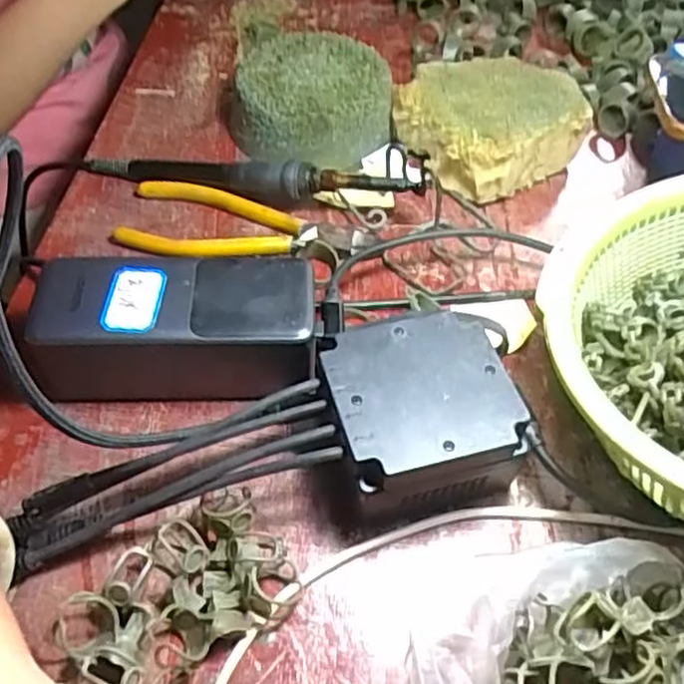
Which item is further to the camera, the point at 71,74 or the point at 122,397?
the point at 71,74

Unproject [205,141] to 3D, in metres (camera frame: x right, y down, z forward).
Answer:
(-0.093, -0.137, 0.482)

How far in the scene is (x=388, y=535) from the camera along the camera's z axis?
30.9 cm

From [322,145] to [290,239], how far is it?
3.17 inches

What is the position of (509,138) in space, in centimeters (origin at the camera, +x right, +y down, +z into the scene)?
(10.2, -12.5, 43.2)

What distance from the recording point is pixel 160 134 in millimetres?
482

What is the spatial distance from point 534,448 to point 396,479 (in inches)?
2.84

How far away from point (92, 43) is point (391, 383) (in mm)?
529

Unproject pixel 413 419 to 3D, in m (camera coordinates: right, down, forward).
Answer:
(0.030, 0.032, 0.294)

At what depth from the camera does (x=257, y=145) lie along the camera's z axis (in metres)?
0.460

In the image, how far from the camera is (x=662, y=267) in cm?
37.9

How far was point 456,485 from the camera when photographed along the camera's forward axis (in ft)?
0.996

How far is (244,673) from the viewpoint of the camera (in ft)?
0.903

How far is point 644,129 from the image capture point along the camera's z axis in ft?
1.662

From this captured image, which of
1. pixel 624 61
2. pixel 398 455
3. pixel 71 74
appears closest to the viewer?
pixel 398 455

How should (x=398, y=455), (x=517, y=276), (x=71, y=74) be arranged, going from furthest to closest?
1. (x=71, y=74)
2. (x=517, y=276)
3. (x=398, y=455)

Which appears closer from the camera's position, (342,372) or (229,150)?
(342,372)

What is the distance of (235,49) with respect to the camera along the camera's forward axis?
55.7cm

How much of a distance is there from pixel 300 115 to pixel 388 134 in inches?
2.48

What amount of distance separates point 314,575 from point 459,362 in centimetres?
11.1

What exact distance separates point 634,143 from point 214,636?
0.441 meters

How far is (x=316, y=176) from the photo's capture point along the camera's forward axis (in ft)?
1.362

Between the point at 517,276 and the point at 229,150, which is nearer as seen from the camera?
the point at 517,276
